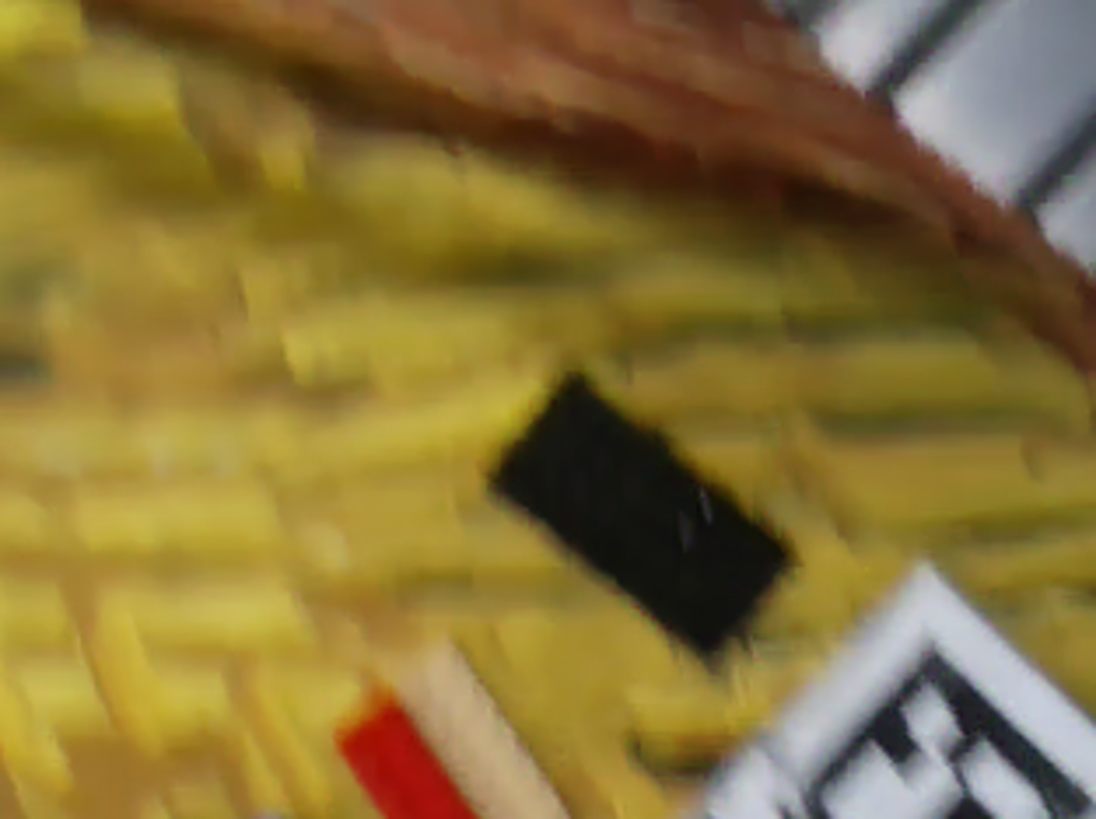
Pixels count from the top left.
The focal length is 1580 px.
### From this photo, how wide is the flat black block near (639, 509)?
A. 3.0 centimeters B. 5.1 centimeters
A

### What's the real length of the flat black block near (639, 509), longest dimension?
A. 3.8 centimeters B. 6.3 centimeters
B

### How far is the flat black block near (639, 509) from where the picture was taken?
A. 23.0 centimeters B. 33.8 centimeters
B

